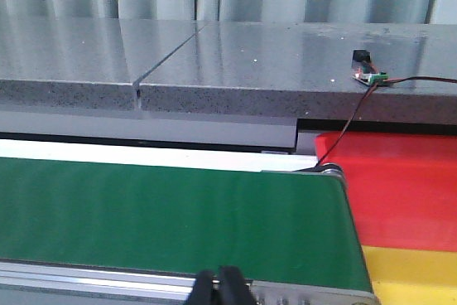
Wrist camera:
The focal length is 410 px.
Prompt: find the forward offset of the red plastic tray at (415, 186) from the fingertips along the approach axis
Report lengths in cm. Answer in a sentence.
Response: Projected onto the approach axis, the distance from the fingertips to the red plastic tray at (415, 186) comes to 36.6 cm.

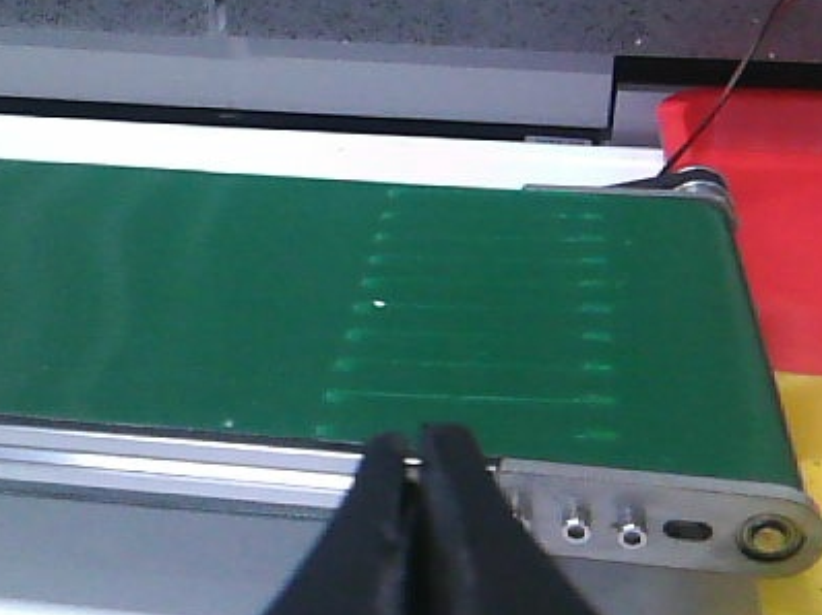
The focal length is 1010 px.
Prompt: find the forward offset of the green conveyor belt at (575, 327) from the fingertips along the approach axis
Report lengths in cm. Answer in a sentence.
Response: Projected onto the approach axis, the distance from the fingertips to the green conveyor belt at (575, 327) comes to 18.2 cm.

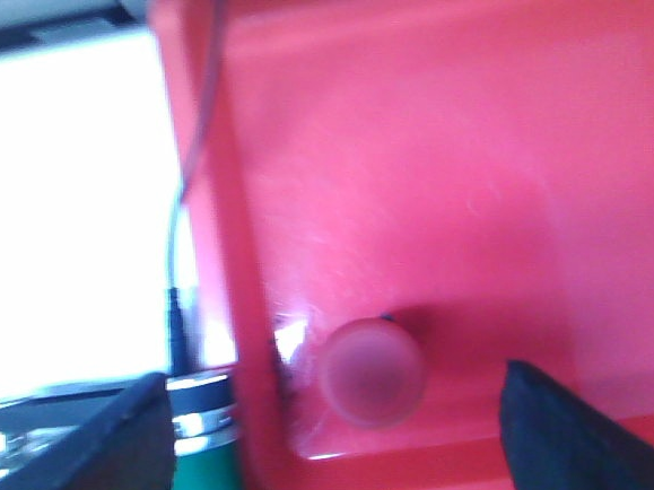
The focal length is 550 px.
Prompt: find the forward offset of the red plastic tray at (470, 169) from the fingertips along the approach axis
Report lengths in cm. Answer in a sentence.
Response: Projected onto the approach axis, the distance from the fingertips to the red plastic tray at (470, 169) comes to 16.5 cm.

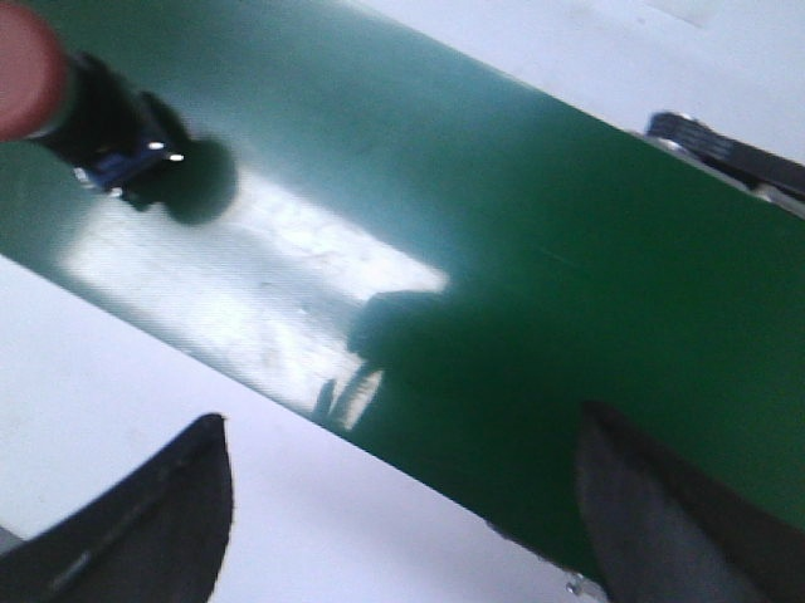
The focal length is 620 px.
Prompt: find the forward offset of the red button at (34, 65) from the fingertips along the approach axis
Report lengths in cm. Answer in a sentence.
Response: Projected onto the approach axis, the distance from the fingertips to the red button at (34, 65) comes to 5.7 cm.

